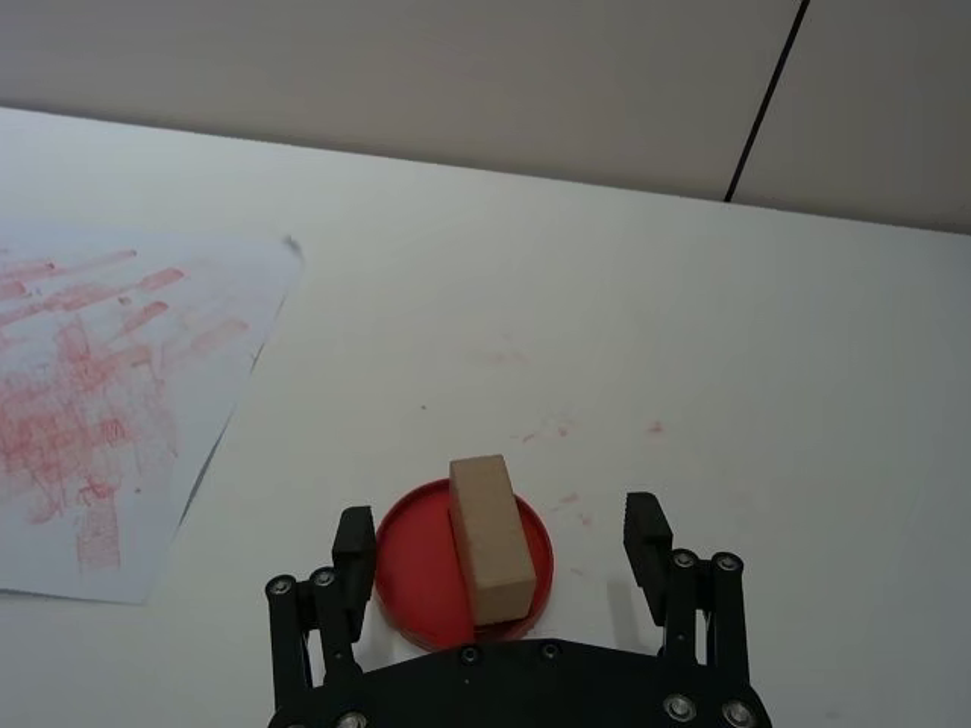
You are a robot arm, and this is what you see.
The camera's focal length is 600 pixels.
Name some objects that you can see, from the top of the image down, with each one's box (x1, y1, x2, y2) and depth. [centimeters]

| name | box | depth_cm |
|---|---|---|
| white paper sheet | [0, 221, 300, 602] | 27.4 |
| brown wooden block | [451, 455, 536, 626] | 18.1 |
| red round lid | [376, 479, 554, 649] | 19.9 |

